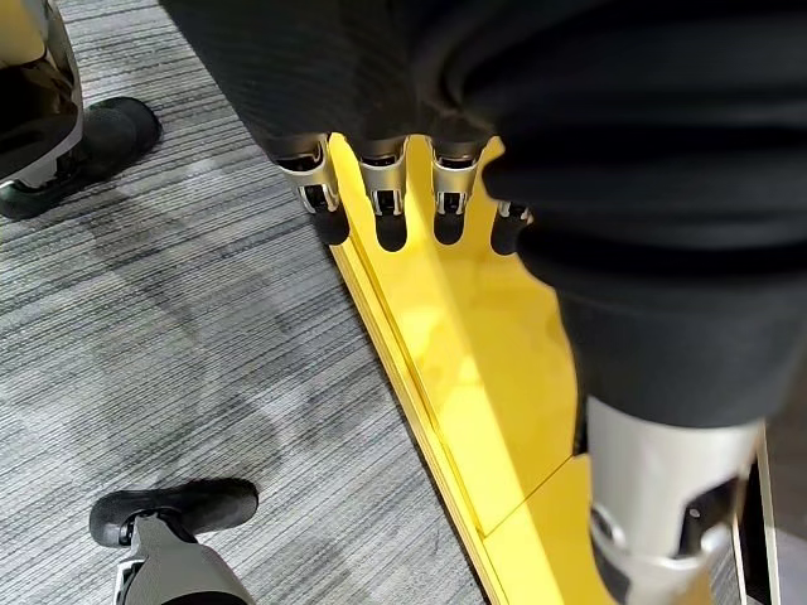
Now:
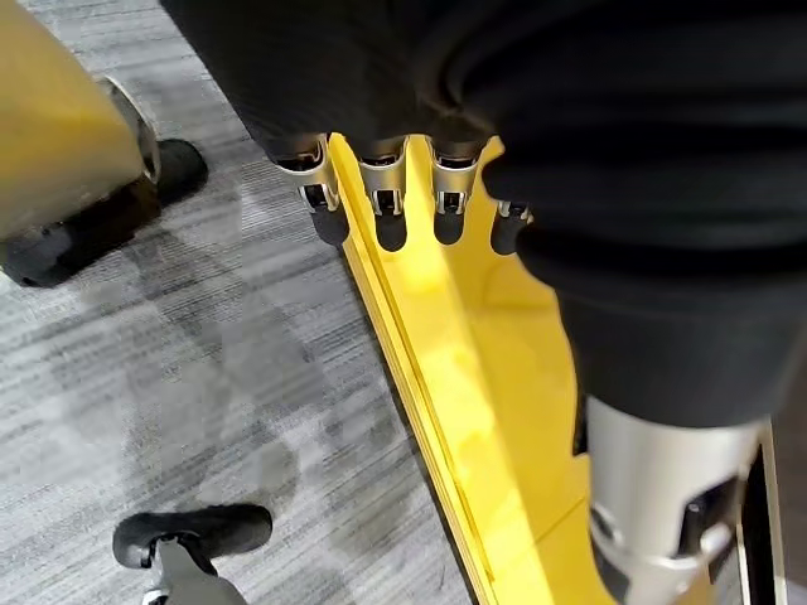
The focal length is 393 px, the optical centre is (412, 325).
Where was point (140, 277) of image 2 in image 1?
[97, 247]
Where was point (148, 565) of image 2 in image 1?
[127, 542]
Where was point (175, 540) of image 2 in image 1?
[155, 515]
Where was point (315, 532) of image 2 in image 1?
[304, 503]
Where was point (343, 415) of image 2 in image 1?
[326, 385]
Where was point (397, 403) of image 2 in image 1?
[382, 373]
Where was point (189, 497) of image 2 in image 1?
[168, 473]
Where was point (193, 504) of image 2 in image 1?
[173, 481]
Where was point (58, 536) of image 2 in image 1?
[31, 518]
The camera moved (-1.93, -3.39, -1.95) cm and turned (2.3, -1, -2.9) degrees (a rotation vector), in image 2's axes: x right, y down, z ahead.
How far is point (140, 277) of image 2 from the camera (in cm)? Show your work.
Match in image 1: (97, 247)
Lens distortion: small
Without the rotation = (97, 247) rotated by (-2.3, 1, 2.9) degrees = (114, 249)
Shift in y = 249 - 277 = -28 px
Pixels from centre = 249 - 325 = -76 px
Depth = (focal length · move down - pixels from centre · move ahead) / shift = (393 · (-3.39) - (-76) · (-1.95)) / (-28) = (-1332.27 - 148.2) / (-28) = -1480.47 / (-28) = 52.9 cm
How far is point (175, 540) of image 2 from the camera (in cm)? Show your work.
Match in image 1: (155, 515)
Lens distortion: small
Without the rotation = (155, 515) rotated by (-2.3, 1, 2.9) degrees = (150, 519)
Shift in x = 150 - 175 = -25 px
Pixels from centre = 150 - 412 = -262 px
Depth = (focal length · move right - pixels from centre · move ahead) / shift = (393 · (-1.93) - (-262) · (-1.95)) / (-25) = (-758.49 - 510.9) / (-25) = -1269.39 / (-25) = 50.8 cm
